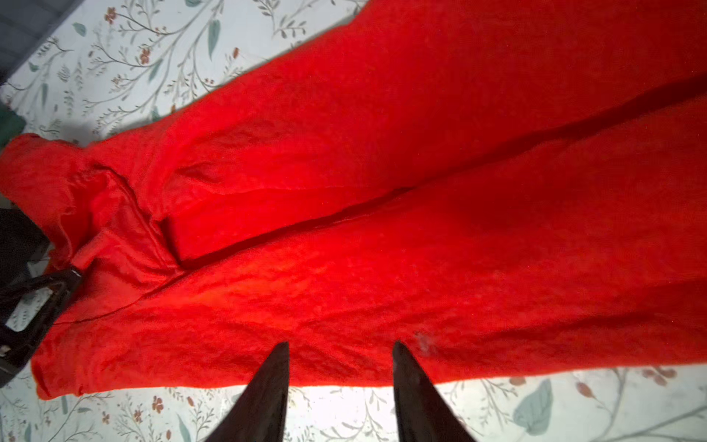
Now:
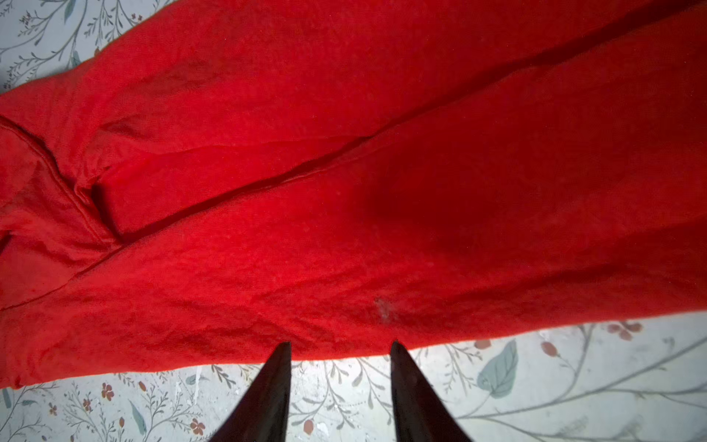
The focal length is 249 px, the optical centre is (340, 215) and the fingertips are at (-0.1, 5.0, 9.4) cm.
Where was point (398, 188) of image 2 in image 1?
[436, 233]
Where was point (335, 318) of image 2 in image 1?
[377, 347]
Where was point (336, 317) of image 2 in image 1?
[377, 347]
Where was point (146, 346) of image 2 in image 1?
[200, 363]
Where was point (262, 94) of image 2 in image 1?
[317, 149]
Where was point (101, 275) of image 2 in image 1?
[164, 297]
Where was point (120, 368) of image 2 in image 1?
[175, 383]
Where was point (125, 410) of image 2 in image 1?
[173, 423]
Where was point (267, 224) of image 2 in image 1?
[315, 258]
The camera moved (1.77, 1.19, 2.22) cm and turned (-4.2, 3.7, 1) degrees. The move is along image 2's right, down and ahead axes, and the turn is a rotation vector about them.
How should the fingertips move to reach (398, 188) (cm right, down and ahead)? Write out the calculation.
In image 1: (436, 233)
Lens distortion: small, but non-square pixels can throw off triangulation
Depth by eye ≈ 13.5 cm
Right of the camera = (x − centre x) × depth ÷ focal length = (398 − 340) × 13.5 ÷ 249 = 3.1 cm
Down from the camera = (y − centre y) × depth ÷ focal length = (188 − 215) × 13.5 ÷ 249 = -1.5 cm
Offset = (right, down, depth) − fingertips = (3.1, -1.5, 13.5) − (-0.1, 5.0, 9.4) = (3.2, -6.5, 4.1) cm
Between the fingers? no
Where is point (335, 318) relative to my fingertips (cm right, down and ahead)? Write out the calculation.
In image 1: (377, 347)
Lens distortion: small
Corrected for the turn = (377, 347) rotated by (4.2, -3.7, -1) degrees = (362, 323)
Parallax in x = 362 − 335 = 27 px
Pixels from centre = 362 − 340 = 22 px
Depth = (focal length × move right − pixels from centre × move ahead) ÷ parallax = (249 × 1.77 − 22 × 2.22) ÷ 27 = (440.73 − 48.84) ÷ 27 = 391.89 ÷ 27 = 14.5 cm
Right of the camera ≈ -0.3 cm
Down from the camera ≈ 5.6 cm
Offset = (right, down, depth) − fingertips = (-0.3, 5.6, 14.5) − (-0.1, 5.0, 9.4) = (-0.2, 0.6, 5.1) cm
Between the fingers? no
